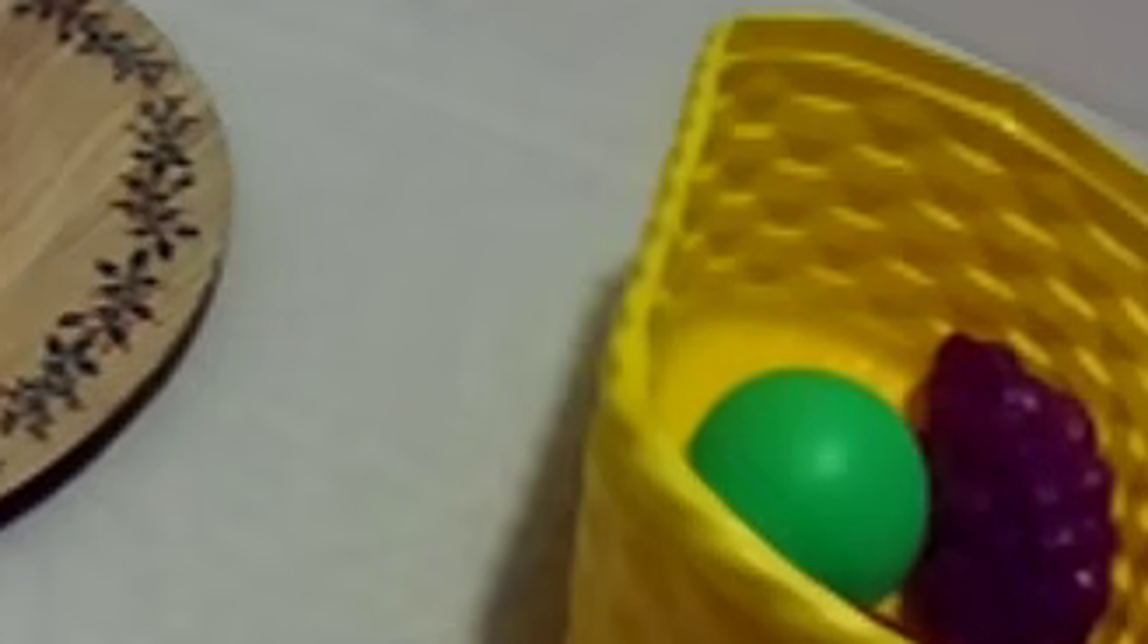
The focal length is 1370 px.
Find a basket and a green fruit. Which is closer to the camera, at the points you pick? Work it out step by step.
Basket: pixel (894, 208), depth ~ 38.3 cm
Green fruit: pixel (803, 449), depth ~ 30.1 cm
Depths: 30.1 < 38.3
Closer to the camera: green fruit
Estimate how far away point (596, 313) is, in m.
0.41
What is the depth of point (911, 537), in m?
0.31
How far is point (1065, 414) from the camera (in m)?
0.34
